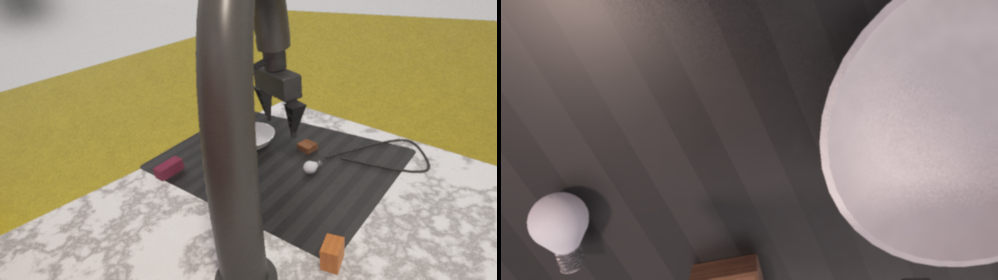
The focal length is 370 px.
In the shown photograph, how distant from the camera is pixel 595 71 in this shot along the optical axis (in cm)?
16.4

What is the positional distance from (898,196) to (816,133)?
0.160 feet

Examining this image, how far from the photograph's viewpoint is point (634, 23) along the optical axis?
0.512 feet

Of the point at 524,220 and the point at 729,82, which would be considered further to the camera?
the point at 524,220

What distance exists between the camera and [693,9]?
15.4 cm

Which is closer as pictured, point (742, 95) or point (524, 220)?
point (742, 95)

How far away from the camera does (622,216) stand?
0.624ft

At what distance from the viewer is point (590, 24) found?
0.156 metres

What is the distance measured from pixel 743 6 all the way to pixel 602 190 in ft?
0.370

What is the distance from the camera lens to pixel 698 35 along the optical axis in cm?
15.8

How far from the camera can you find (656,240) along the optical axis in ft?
0.641

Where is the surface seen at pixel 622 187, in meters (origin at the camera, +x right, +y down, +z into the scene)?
(-0.064, 0.024, 0.184)

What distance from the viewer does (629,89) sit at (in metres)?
0.166

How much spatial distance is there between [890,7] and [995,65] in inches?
2.68

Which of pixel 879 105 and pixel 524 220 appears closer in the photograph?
pixel 879 105

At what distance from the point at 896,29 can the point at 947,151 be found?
0.068 m

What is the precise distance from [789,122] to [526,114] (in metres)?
0.123

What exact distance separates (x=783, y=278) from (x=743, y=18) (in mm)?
139

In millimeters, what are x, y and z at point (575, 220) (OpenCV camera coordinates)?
(-80, 37, 169)

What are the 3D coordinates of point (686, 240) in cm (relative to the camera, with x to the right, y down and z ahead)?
(-3.3, 5.4, 19.5)

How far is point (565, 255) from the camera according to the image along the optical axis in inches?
6.98
